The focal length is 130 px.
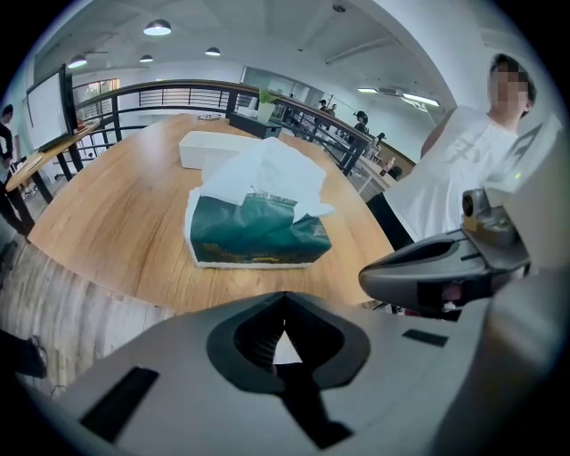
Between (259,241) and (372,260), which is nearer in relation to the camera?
(259,241)

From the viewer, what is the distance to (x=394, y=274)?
0.083 m

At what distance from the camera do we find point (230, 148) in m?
0.365

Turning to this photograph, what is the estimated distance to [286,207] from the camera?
0.429 feet

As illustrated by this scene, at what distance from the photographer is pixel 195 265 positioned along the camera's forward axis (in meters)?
0.159

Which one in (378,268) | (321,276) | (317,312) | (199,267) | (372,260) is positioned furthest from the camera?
(372,260)

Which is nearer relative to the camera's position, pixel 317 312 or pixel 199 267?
pixel 317 312

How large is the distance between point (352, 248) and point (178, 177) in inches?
16.65

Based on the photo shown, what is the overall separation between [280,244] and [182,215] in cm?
18.0

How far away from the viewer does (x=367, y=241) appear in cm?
32.2

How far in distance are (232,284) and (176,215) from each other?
151 mm

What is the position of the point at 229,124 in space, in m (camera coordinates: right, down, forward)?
(-0.293, -0.549, 0.586)

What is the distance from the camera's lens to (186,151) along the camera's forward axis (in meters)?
0.239

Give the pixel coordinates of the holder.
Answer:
(209,147)

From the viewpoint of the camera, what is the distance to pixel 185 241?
17.3 cm

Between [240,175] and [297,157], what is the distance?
69 millimetres

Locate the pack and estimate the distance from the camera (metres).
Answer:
[257,232], 0.126 metres

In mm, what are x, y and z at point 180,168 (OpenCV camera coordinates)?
(-252, -141, 264)

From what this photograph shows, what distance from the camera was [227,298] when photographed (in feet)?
0.490
